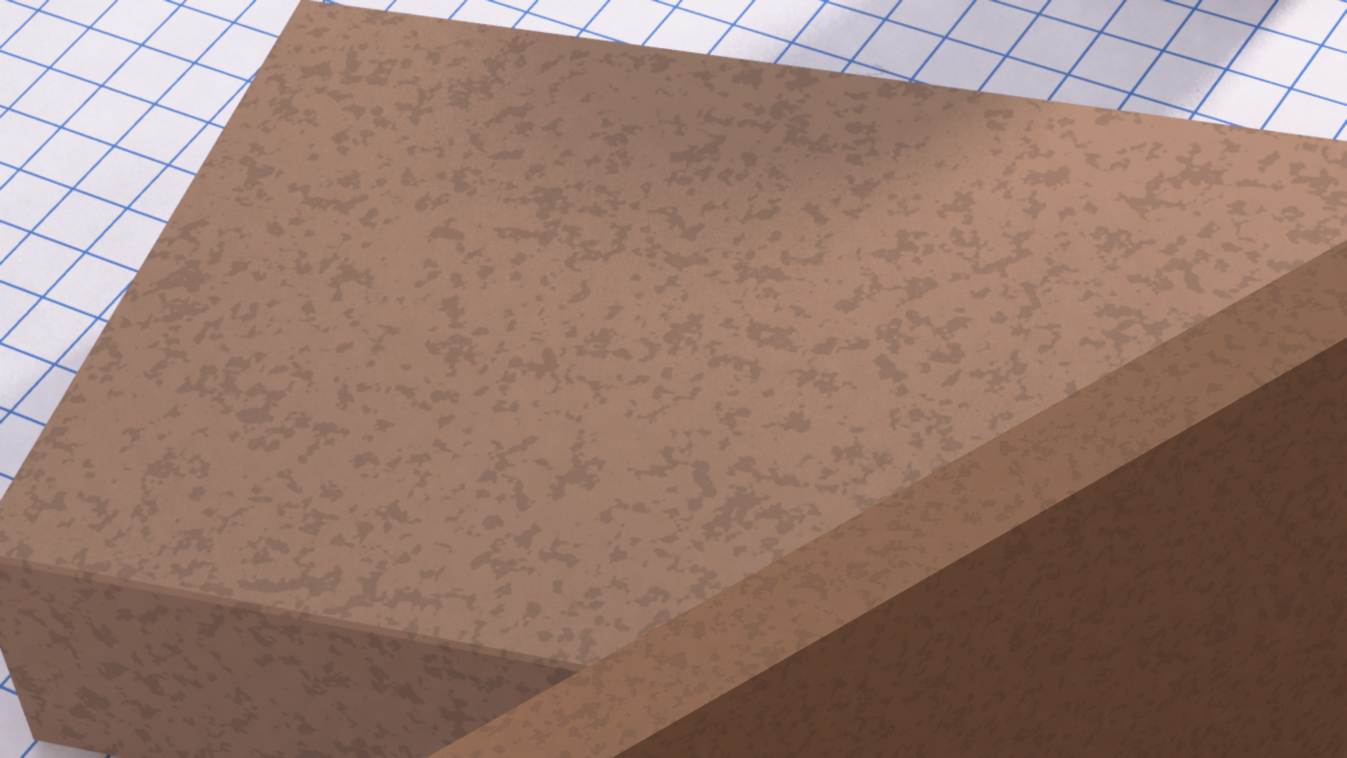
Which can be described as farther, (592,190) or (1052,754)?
(592,190)

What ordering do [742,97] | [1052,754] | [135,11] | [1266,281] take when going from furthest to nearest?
[135,11], [742,97], [1266,281], [1052,754]

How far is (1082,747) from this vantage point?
46.7 centimetres

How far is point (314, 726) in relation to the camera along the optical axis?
0.628 metres

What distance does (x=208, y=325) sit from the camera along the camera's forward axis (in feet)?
2.148

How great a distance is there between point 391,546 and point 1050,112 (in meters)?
0.135

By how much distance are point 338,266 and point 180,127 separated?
0.111m

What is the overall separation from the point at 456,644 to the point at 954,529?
0.581 ft

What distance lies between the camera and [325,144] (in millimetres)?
682

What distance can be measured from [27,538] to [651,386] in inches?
3.90

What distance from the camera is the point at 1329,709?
492 millimetres

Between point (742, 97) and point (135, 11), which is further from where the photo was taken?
point (135, 11)

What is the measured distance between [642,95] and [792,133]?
2.8cm

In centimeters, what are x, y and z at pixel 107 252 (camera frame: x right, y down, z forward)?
(-10.3, -2.3, 73.9)

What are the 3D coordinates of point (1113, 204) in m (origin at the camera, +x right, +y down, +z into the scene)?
(0.070, -0.028, 0.649)

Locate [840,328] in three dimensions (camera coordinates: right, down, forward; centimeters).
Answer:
(2.6, -0.8, 63.7)

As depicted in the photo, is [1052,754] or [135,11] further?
[135,11]

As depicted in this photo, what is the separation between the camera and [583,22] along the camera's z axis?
76.8cm

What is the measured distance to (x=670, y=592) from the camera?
0.602 m

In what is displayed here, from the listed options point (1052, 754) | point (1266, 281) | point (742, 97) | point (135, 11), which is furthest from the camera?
point (135, 11)

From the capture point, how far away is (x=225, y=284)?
0.661m

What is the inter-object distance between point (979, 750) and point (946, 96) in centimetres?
23.3

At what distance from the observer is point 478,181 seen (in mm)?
671
